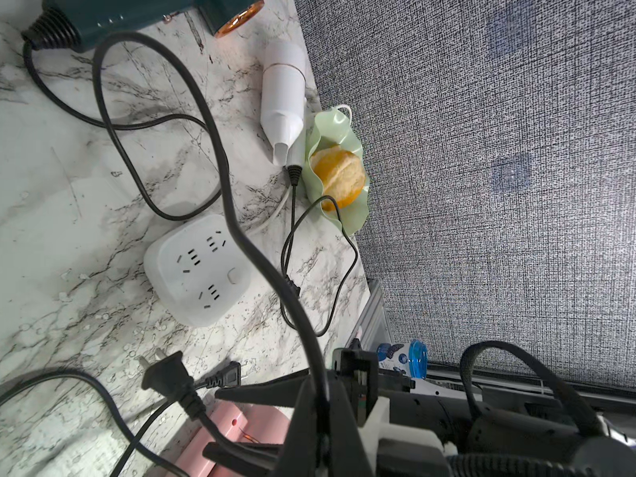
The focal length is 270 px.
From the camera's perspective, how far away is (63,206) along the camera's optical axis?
208 mm

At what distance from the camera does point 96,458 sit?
210 mm

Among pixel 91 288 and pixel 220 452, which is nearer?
pixel 220 452

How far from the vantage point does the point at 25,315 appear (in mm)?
185

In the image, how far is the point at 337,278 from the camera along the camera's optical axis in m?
0.574

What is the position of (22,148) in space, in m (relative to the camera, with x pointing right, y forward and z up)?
(-0.214, 0.192, 0.061)

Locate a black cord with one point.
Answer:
[223,186]

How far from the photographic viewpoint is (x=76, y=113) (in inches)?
8.55

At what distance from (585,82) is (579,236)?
266 mm

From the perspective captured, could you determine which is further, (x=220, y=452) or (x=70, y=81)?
(x=70, y=81)

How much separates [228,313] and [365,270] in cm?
51.7

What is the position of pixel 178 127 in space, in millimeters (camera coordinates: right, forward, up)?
(-155, 296, 115)

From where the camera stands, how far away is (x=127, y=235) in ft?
0.799

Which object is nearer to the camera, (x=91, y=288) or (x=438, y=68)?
(x=91, y=288)

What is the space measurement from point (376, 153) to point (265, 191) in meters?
0.341

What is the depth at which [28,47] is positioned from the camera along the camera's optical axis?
0.193 metres

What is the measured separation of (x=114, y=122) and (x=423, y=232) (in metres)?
0.621

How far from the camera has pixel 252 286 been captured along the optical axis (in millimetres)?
366
